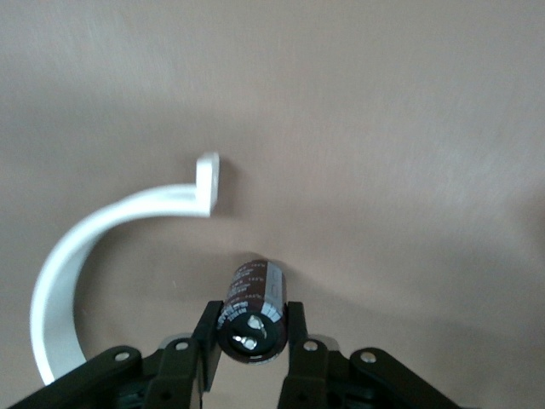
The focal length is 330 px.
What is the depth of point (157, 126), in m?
0.17
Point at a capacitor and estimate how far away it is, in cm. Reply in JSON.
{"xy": [253, 308], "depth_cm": 12.8}
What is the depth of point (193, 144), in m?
0.17
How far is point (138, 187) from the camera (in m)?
0.18
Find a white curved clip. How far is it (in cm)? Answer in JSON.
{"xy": [64, 256], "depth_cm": 15.9}
